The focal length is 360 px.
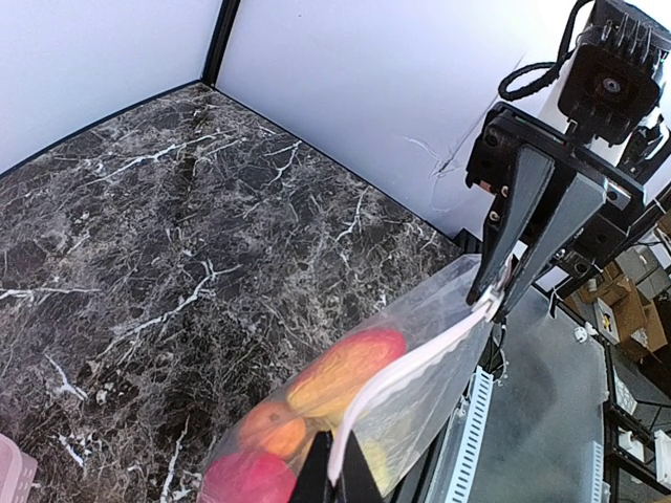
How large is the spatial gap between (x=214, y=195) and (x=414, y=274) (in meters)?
0.365

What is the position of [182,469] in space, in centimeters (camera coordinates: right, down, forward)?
(-14.6, 22.1, 30.1)

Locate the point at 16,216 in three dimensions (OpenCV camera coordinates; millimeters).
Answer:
(-437, -52, 374)

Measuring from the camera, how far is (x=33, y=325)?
31.3 cm

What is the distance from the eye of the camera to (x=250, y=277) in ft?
1.590

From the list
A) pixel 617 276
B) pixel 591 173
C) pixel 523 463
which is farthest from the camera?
pixel 617 276

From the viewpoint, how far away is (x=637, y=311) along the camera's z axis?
2.308m

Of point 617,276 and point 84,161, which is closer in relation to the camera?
point 84,161

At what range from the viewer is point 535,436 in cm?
49.3

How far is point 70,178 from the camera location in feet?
1.477

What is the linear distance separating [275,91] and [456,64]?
40.9 cm

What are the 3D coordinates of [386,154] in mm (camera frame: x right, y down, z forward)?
(130, -214, 757)

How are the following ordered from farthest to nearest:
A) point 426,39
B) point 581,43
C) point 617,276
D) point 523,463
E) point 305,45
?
1. point 617,276
2. point 305,45
3. point 426,39
4. point 523,463
5. point 581,43

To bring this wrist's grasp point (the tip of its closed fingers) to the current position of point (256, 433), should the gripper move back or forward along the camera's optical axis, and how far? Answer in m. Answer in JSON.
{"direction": "forward", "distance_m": 0.140}

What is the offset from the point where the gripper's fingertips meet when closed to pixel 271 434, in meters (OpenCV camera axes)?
(-0.041, 0.072, 0.135)

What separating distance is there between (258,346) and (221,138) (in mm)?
416

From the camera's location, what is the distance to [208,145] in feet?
2.034

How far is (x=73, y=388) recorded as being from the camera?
0.299 m

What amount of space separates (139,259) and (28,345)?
18.5 cm

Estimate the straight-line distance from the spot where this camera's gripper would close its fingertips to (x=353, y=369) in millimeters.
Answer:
165

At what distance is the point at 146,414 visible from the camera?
1.051 ft

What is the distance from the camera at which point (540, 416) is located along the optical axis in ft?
1.719

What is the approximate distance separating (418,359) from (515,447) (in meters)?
0.528

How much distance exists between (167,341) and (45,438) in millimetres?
185

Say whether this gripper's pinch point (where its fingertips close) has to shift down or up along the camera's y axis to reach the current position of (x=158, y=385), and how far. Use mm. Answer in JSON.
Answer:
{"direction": "down", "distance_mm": 90}

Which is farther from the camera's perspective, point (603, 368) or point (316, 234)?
point (603, 368)

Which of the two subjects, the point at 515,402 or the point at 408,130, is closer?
the point at 515,402
